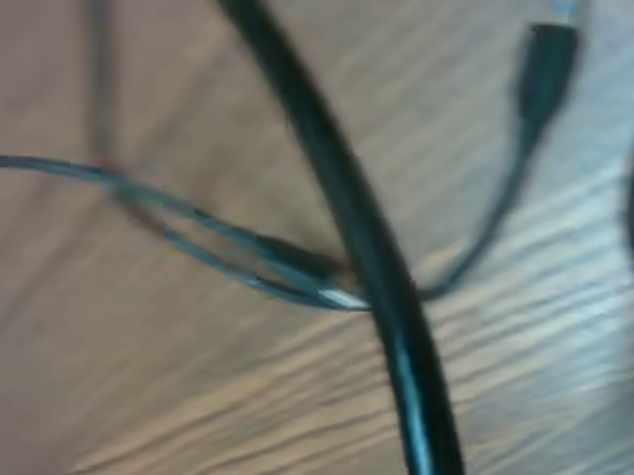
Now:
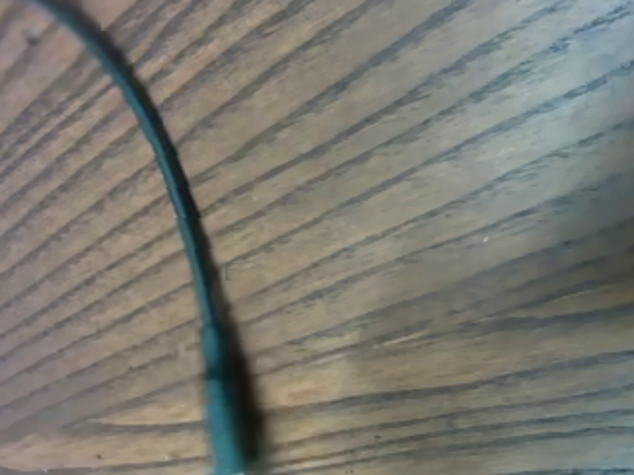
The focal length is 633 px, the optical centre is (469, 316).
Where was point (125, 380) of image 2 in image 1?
[77, 439]
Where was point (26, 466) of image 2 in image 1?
out of view
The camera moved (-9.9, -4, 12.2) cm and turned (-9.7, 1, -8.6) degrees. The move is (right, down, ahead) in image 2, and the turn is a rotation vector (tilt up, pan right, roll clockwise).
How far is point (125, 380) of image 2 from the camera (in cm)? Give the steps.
Same point in image 1: (77, 439)
Lens distortion: small
Without the rotation = (77, 439) rotated by (9.7, -1, 8.6) degrees = (60, 271)
Parallax in y = 271 − 380 = -109 px
Pixels from centre = 271 − 316 = -45 px
Depth = (focal length × move down − pixels from centre × move ahead) ÷ parallax = (633 × (-4) − (-45) × 12.2) ÷ (-109) = (-2532 − (-549)) ÷ (-109) = -1983 ÷ (-109) = 18.2 cm
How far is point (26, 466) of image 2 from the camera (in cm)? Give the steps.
Same point in image 1: out of view, so can't triangulate
Depth ≈ 21.0 cm
